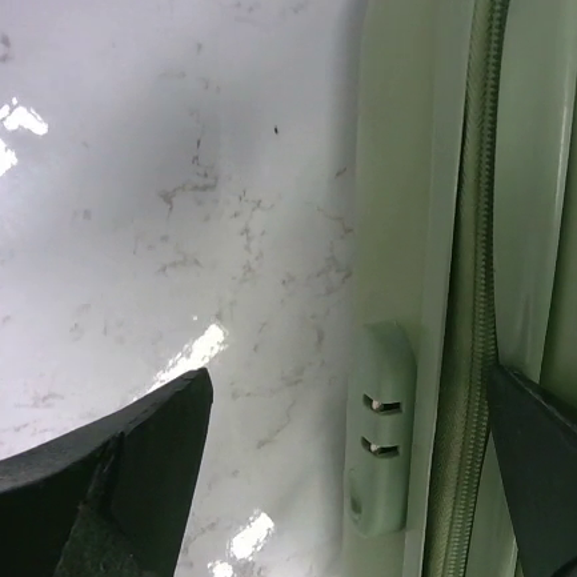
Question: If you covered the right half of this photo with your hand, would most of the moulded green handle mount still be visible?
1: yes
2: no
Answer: 2

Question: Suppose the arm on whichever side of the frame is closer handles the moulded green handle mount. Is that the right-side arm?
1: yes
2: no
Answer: 1

